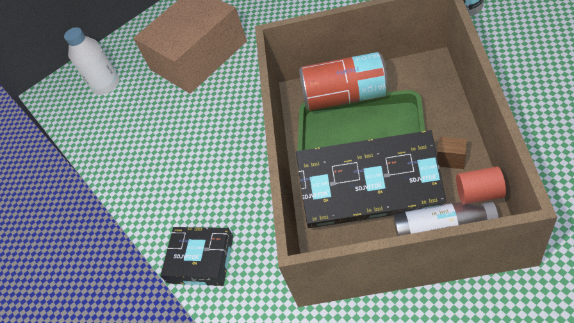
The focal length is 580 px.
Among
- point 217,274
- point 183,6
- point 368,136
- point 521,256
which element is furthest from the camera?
point 183,6

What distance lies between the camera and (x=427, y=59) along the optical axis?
36.53 inches

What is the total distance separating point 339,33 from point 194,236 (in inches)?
14.77

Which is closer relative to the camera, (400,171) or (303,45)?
(400,171)

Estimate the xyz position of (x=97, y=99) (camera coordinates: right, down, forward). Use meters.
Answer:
(-0.335, -0.109, 1.029)

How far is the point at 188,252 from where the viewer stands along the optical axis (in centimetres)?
78.3

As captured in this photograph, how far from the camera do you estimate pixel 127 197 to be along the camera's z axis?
89.0cm

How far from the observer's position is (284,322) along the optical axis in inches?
28.69

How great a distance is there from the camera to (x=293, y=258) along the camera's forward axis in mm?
643

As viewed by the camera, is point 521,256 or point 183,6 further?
point 183,6

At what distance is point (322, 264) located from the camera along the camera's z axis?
0.645m

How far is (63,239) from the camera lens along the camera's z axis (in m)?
1.955

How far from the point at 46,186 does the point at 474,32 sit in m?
1.754

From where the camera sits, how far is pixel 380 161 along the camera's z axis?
0.718 metres

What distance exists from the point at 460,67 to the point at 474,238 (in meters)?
0.333

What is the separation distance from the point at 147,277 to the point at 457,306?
4.248 feet

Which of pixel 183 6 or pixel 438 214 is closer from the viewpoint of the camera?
pixel 438 214

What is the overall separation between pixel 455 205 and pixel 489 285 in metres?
0.104

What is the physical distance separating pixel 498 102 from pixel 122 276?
1427 millimetres

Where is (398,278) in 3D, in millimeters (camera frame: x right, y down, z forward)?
(134, 140, 695)

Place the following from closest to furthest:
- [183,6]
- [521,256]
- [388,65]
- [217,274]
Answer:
[521,256] < [217,274] < [388,65] < [183,6]

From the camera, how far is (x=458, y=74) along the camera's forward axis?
892 millimetres

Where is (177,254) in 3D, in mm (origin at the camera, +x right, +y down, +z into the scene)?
(-147, 126, 784)
